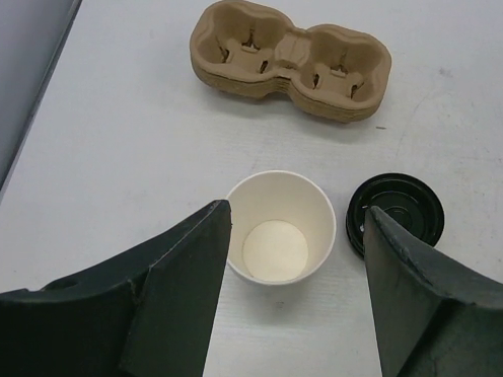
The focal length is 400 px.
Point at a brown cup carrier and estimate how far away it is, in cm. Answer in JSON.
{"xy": [248, 51], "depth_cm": 46.8}
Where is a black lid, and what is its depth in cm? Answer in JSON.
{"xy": [400, 195], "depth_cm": 39.5}
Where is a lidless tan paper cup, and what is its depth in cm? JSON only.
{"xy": [283, 235], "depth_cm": 37.3}
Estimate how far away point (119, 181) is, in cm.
41.6
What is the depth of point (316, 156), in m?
0.450
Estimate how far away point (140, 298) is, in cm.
7.4
